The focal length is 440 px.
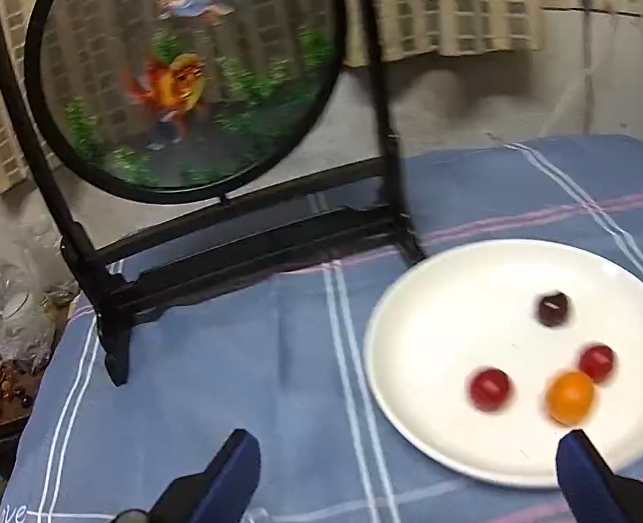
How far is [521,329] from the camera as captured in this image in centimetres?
34.8

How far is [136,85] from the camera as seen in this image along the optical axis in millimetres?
356

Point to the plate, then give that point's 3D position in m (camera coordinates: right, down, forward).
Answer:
[429, 319], at (0.094, 0.050, 0.376)

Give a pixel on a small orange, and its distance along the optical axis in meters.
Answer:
(569, 396), 0.252 meters

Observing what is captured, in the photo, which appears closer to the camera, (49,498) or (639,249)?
(49,498)

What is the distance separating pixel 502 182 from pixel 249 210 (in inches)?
12.59

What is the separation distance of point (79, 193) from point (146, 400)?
931mm

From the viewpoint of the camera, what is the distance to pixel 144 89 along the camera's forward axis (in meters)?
0.36

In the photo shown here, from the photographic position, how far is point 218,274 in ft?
1.56

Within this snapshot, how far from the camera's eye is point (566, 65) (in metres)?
0.97

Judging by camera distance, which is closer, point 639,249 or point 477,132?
point 639,249

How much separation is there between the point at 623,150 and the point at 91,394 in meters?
0.79

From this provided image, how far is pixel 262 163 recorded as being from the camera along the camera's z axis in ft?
1.38

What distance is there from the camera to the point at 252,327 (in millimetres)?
435

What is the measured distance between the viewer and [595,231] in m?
0.41

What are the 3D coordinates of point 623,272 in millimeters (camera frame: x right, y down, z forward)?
(273, 3, 335)

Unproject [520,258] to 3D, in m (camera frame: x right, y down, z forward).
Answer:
(0.190, -0.006, 0.395)

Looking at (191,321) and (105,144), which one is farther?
(191,321)

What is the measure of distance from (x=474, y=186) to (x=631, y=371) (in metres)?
0.32
